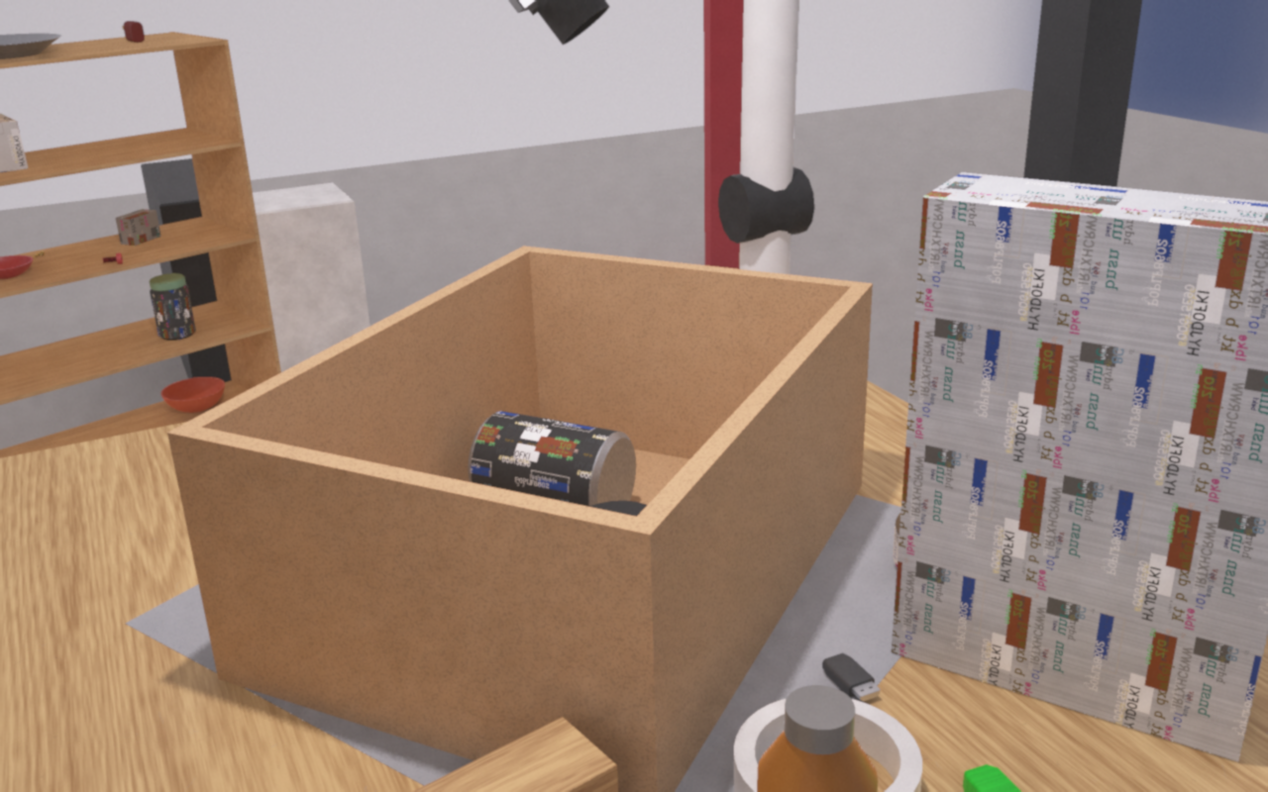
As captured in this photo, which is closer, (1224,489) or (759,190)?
(1224,489)

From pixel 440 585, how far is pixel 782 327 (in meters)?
0.392

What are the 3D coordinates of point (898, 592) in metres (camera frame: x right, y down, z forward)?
(0.161, 0.120, 0.714)

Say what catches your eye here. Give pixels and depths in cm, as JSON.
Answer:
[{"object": "box", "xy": [1091, 451], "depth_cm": 61.7}]

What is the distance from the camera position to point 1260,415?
56.5 centimetres

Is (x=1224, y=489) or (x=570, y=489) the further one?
(x=570, y=489)

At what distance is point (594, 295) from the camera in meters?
0.964

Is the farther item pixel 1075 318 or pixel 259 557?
pixel 259 557

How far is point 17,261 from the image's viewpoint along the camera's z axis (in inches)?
76.67

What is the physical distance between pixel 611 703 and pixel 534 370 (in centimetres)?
46.4

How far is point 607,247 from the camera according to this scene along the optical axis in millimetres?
3825

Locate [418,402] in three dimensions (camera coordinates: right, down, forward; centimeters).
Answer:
(-15.9, 0.5, 86.0)

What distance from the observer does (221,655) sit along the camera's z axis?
0.717m

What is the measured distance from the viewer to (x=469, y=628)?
61.5cm

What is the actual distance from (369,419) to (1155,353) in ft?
1.637

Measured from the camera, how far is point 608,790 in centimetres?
55.9

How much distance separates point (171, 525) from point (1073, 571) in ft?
2.163

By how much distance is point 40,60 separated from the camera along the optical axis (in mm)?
1778
